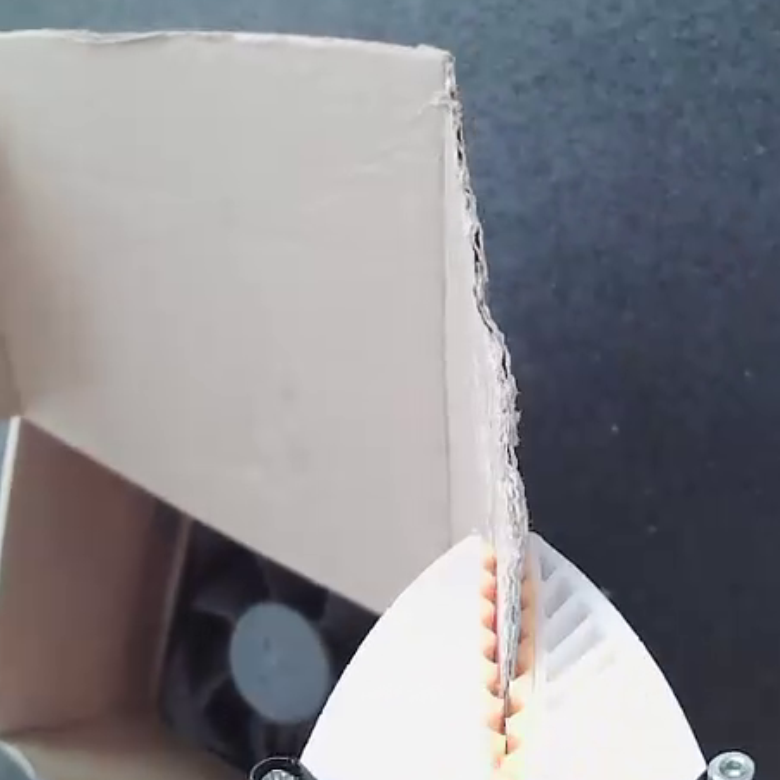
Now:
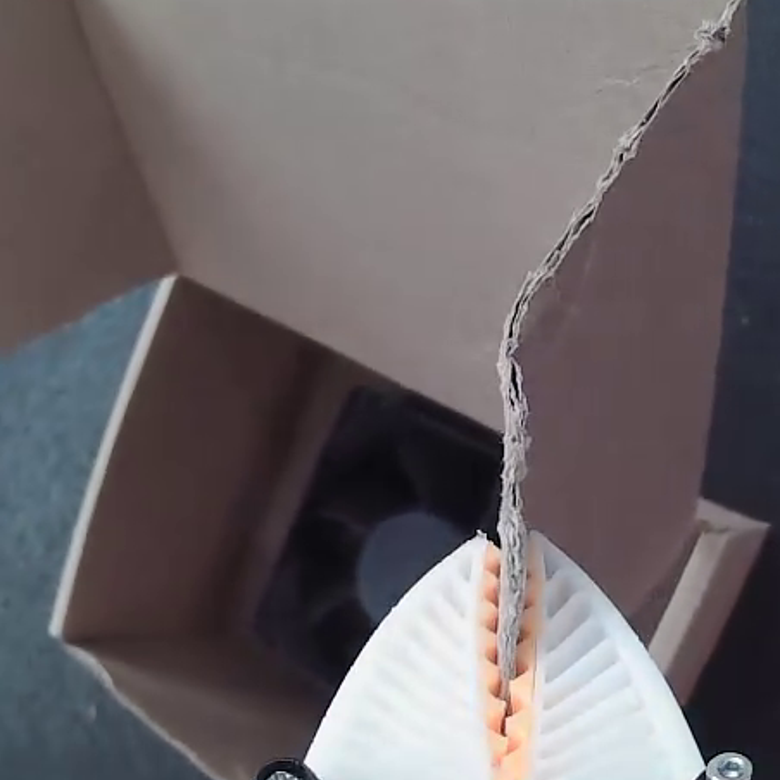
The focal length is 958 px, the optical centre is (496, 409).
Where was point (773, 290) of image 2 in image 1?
[645, 395]
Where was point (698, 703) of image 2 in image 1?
out of view
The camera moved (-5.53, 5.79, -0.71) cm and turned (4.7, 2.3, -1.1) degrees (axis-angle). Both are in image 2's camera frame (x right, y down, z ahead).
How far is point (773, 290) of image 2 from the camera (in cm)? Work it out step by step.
Match in image 1: (645, 395)
Lens distortion: too large to triangulate
Depth ≈ 29.0 cm
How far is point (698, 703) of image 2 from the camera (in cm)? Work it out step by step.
Match in image 1: out of view, so can't triangulate
Depth ≈ 28.0 cm
